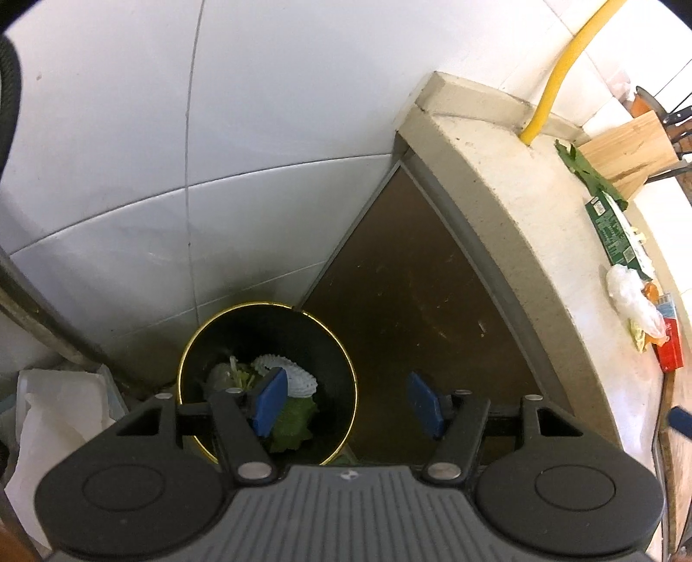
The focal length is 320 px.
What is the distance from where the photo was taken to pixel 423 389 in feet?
0.368

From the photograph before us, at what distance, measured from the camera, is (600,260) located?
0.985 ft

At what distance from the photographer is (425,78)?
23.2cm

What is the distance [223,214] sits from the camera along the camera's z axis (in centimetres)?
27.6

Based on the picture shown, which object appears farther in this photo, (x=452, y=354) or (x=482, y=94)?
(x=452, y=354)

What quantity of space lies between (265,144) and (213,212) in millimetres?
80

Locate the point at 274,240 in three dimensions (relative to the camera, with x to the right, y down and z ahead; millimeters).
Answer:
(-89, -69, 373)

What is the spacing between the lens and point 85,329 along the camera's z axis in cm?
28.6

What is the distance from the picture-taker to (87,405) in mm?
258

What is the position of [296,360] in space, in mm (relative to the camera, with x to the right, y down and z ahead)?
(-84, 99, 509)

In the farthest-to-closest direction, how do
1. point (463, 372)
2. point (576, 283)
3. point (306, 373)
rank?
point (306, 373), point (463, 372), point (576, 283)

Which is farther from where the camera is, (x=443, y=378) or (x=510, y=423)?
(x=443, y=378)

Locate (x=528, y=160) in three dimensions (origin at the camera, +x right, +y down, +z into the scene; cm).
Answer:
(21.5, -16.5, 31.7)

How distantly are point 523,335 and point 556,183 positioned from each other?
21.1 centimetres

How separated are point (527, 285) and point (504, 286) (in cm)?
4.1

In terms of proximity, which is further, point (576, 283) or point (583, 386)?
point (576, 283)

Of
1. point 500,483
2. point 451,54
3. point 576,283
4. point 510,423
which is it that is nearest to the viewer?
point 500,483

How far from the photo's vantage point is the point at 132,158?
161mm

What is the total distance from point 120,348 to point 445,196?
0.463m

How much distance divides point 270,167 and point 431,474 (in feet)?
0.853

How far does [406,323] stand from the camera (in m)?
0.429

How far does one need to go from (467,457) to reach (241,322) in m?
0.410

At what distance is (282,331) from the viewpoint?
1.546 feet
